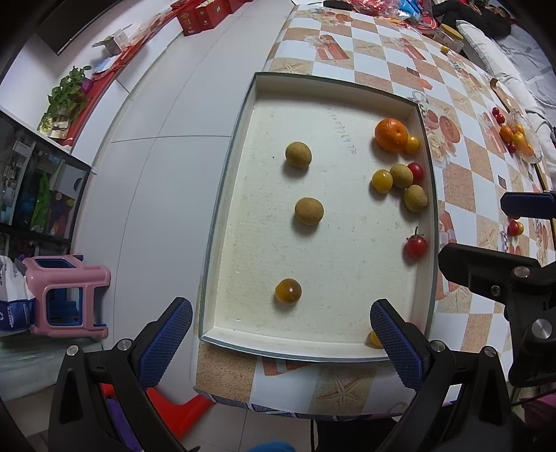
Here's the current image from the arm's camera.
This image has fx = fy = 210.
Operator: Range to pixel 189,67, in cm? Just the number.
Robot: 98.6
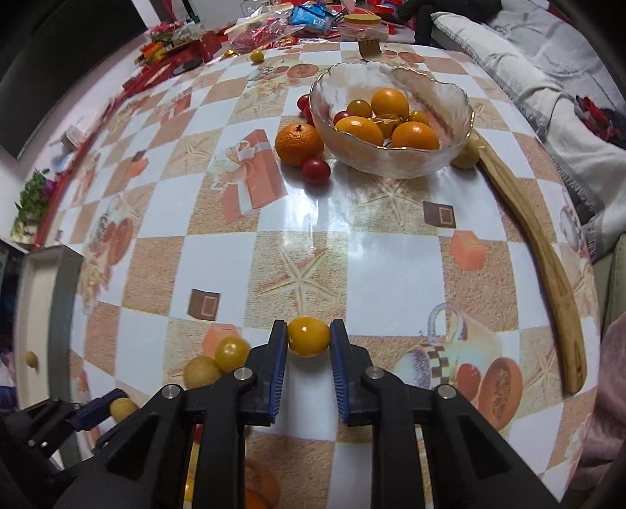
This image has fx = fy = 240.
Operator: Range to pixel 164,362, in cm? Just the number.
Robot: 14.5
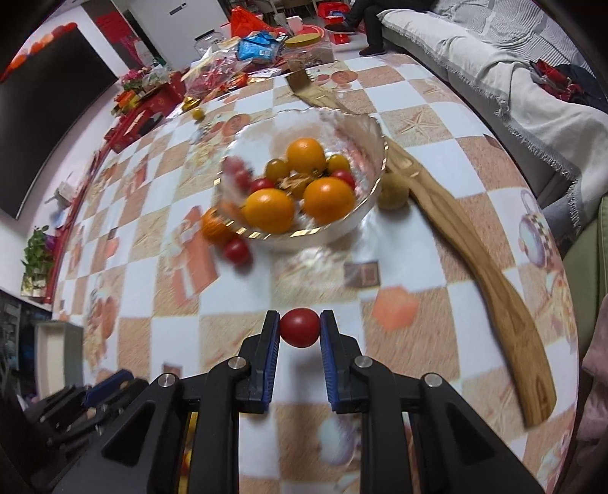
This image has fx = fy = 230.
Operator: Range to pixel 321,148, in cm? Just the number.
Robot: 17.3
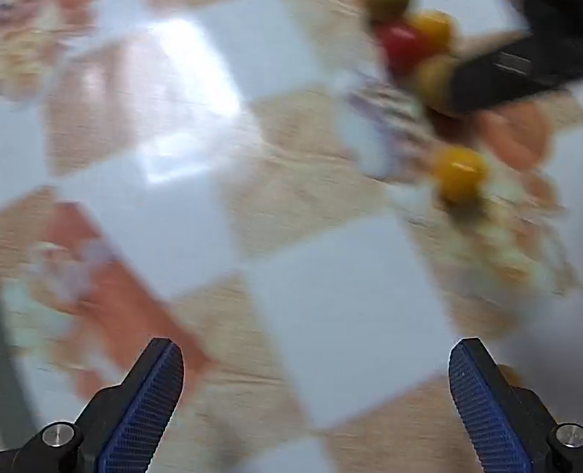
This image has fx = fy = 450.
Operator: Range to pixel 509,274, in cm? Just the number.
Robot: 16.9
